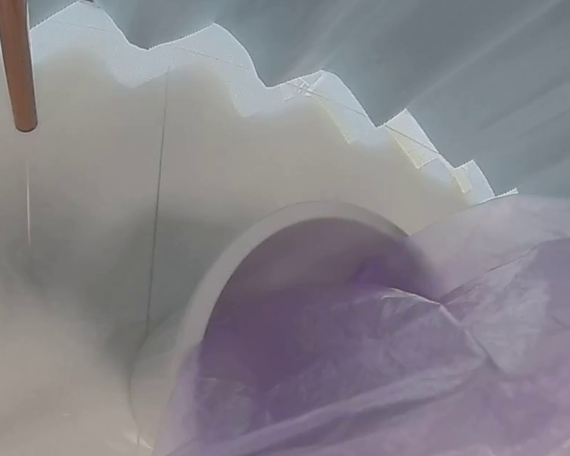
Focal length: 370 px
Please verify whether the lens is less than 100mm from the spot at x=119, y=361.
no
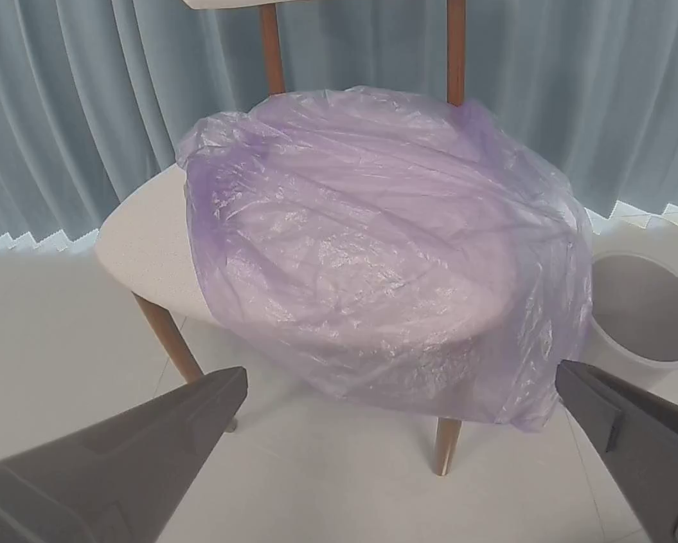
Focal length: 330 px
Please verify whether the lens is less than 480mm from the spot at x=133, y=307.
no
